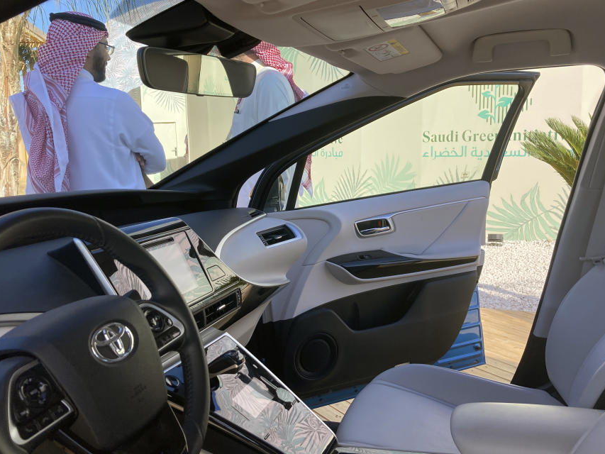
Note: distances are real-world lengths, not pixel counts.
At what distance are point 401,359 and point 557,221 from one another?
4156 mm

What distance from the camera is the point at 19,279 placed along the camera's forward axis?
3.20 feet

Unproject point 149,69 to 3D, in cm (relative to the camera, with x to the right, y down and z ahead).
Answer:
(-39, -40, 140)

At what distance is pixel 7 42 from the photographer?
3105 mm

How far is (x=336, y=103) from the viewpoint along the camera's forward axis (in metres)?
1.94

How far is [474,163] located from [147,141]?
149 cm

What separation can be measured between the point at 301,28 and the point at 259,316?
907 millimetres

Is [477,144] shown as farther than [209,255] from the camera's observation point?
Yes

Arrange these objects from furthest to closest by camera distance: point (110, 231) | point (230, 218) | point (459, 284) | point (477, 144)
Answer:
point (477, 144), point (459, 284), point (230, 218), point (110, 231)

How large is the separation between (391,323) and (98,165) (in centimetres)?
139

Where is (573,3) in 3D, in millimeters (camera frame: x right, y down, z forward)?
(659, -543, 1340)

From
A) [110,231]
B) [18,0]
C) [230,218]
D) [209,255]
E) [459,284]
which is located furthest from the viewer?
[459,284]

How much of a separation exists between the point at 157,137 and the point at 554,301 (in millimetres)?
1705

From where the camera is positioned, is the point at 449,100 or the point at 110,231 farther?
the point at 449,100

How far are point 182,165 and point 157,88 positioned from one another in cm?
59

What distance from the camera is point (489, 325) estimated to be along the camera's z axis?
357 centimetres

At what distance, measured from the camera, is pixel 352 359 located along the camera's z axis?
2.10 m

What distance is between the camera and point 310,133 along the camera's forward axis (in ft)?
6.38

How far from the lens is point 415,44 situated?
1.58 m

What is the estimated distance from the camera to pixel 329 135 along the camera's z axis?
1.98 meters

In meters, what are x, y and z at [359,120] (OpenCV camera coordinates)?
(0.20, -0.38, 1.97)

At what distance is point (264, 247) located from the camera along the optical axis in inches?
67.1

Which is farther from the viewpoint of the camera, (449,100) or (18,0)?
(449,100)
